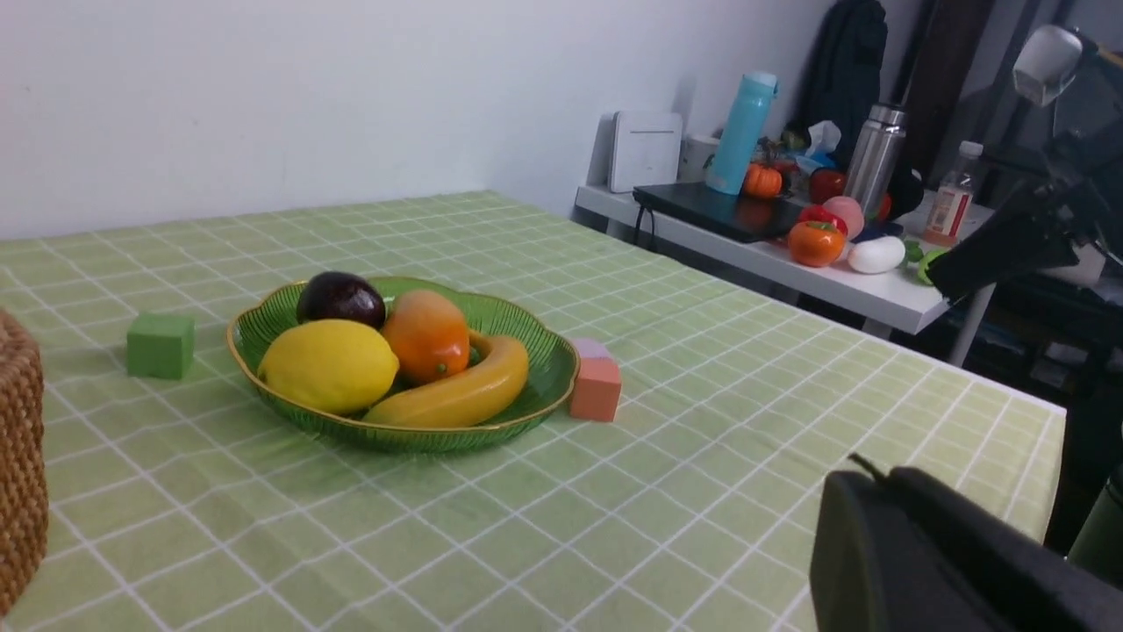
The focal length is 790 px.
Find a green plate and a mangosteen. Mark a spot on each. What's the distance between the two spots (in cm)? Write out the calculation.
Green plate: at (553, 373), depth ≈ 62.0 cm
Mangosteen: at (340, 298), depth ≈ 56.9 cm
Difference across the image ≈ 16.2 cm
Depth difference = 62.0 − 56.9 = 5.1 cm
Straight-line distance = √(difference across the image² + depth difference²) = √(16.2² + 5.1²) = 17.0 cm
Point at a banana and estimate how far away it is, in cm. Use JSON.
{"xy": [457, 396], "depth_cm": 52.5}
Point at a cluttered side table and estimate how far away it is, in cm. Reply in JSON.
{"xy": [886, 304], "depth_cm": 112.4}
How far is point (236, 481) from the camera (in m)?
0.469
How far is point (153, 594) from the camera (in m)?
0.376
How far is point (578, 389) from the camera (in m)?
0.617
